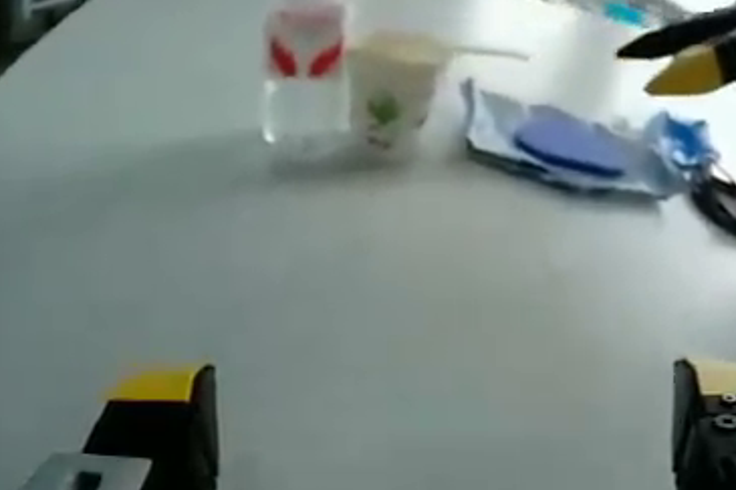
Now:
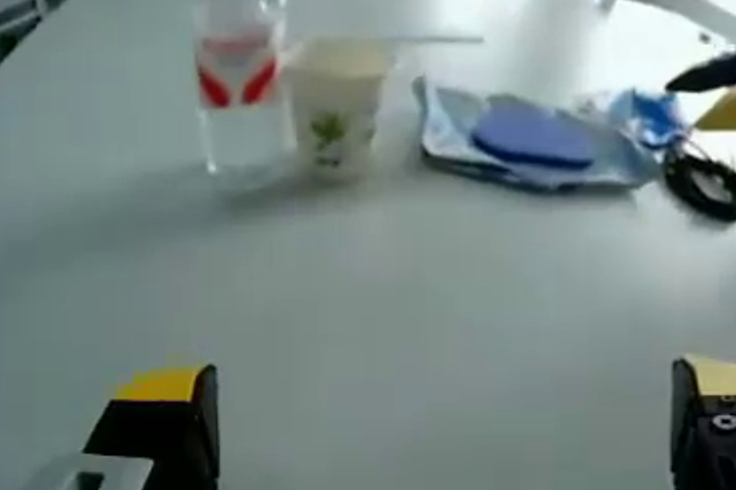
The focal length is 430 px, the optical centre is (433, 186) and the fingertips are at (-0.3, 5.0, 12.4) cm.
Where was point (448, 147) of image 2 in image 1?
[491, 144]
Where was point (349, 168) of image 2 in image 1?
[398, 151]
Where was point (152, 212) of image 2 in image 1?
[202, 172]
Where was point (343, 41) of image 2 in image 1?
[401, 34]
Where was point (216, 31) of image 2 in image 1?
[292, 5]
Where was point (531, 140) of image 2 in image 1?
[568, 146]
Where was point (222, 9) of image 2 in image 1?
out of view
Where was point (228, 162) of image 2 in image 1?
[286, 131]
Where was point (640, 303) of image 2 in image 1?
[660, 304]
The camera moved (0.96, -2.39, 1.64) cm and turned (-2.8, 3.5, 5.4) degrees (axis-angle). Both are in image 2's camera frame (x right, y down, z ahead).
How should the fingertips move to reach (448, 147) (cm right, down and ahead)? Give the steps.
Match in image 1: (491, 144)
Lens distortion: small
Corrected for the turn = (491, 144) rotated by (2.8, -3.5, -5.4) degrees = (460, 119)
Shift in y = 119 - 147 = -28 px
Pixels from centre = 119 - 186 = -67 px
Depth = (focal length * move down - pixels from centre * move ahead) / shift = (430 * (-2.39) - (-67) * 1.64) / (-28) = (-1027.7 - (-109.88)) / (-28) = -917.82 / (-28) = 32.8 cm
Right of the camera = (x - centre x) * depth / focal length = (448 - 433) * 32.8 / 430 = 1.1 cm
Down from the camera = (y - centre y) * depth / focal length = (147 - 186) * 32.8 / 430 = -3.0 cm
Offset = (right, down, depth) - fingertips = (1.1, -3.0, 32.8) - (-0.3, 5.0, 12.4) = (1.4, -8.0, 20.4) cm
Between the fingers? no
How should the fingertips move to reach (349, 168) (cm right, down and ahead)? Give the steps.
Match in image 1: (398, 151)
Lens distortion: small
Corrected for the turn = (398, 151) rotated by (2.8, -3.5, -5.4) degrees = (367, 134)
Shift in y = 134 - 168 = -34 px
Pixels from centre = 134 - 186 = -52 px
Depth = (focal length * move down - pixels from centre * move ahead) / shift = (430 * (-2.39) - (-52) * 1.64) / (-34) = (-1027.7 - (-85.28)) / (-34) = -942.42 / (-34) = 27.7 cm
Right of the camera = (x - centre x) * depth / focal length = (349 - 433) * 27.7 / 430 = -5.4 cm
Down from the camera = (y - centre y) * depth / focal length = (168 - 186) * 27.7 / 430 = -1.2 cm
Offset = (right, down, depth) - fingertips = (-5.4, -1.2, 27.7) - (-0.3, 5.0, 12.4) = (-5.1, -6.2, 15.3) cm
Between the fingers? no
